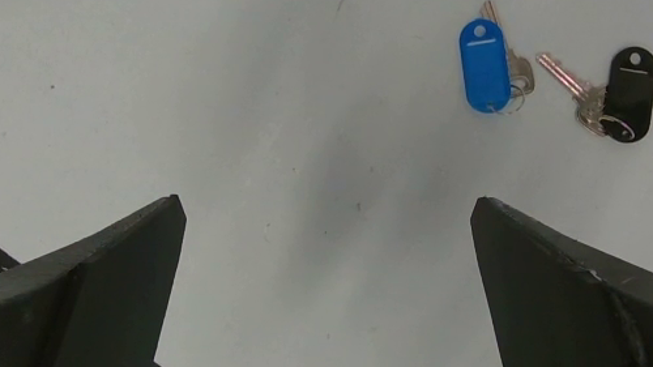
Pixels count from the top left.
(1) From the camera's own point of view, is the blue-headed key seen at 479,42 toward its right or left?
Solution: right
(2) A gripper sweeps horizontally across the image from the right edge to the left edge. Which does it pass first, the black-tagged key seen at 628,102 or the blue-headed key seen at 479,42?
Solution: the black-tagged key
(3) After a pan to centre the black-tagged key seen at 628,102 that stops halfway, on which side of centre does the black-tagged key seen at 628,102 remain, left or right?
Solution: right
